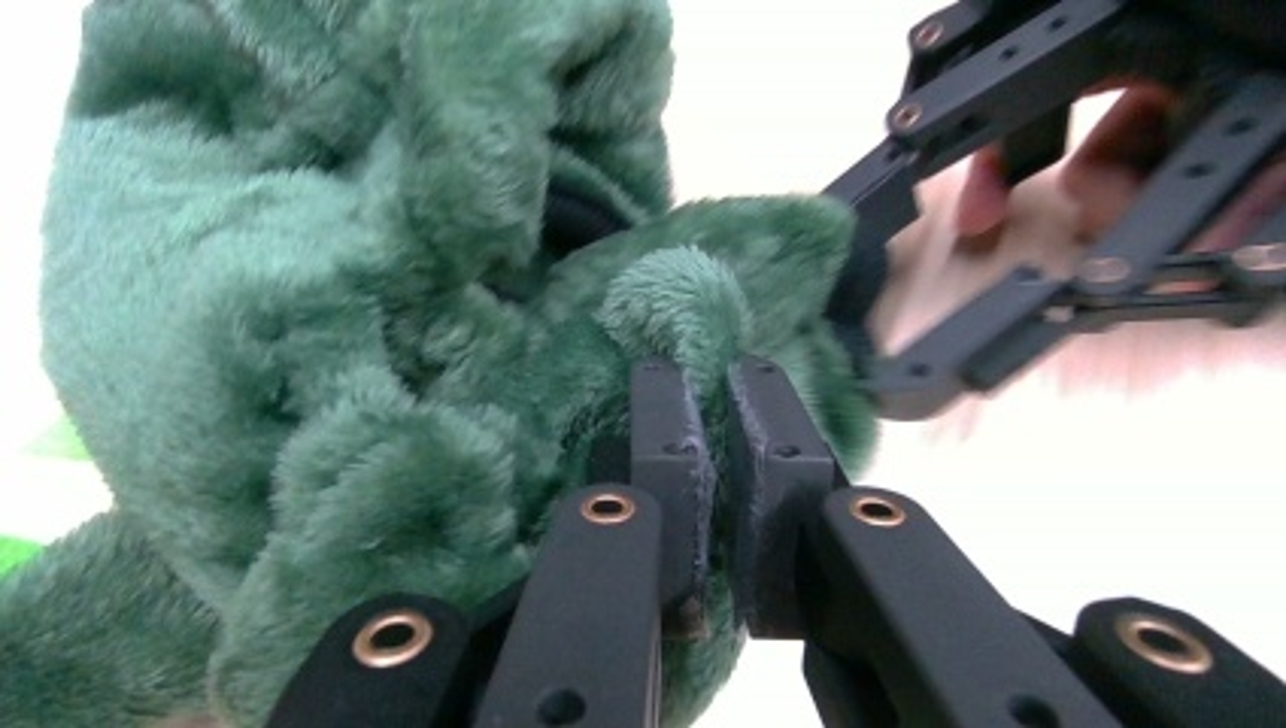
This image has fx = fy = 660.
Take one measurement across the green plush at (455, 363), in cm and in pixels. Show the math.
Physical span ≈ 12.8 cm
Endpoints: (47, 363), (847, 363)
Apparent span = 847 - 47 = 800 px
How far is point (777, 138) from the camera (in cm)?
21.1
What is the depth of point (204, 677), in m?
0.089
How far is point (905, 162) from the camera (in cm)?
14.9
